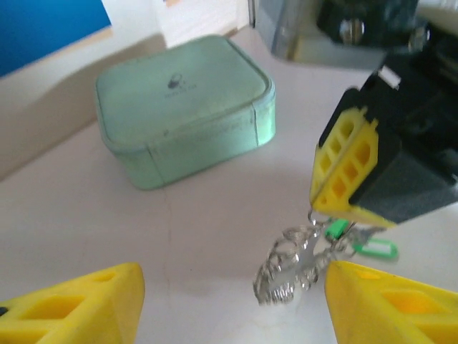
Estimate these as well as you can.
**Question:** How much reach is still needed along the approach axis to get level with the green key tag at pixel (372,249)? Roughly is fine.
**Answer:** Along where the gripper points, the separation between its tips and the green key tag at pixel (372,249) is 19 cm.

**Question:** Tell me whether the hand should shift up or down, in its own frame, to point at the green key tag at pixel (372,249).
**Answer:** In gripper coordinates, the vertical direction toward the green key tag at pixel (372,249) is down.

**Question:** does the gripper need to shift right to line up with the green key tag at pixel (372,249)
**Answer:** Yes

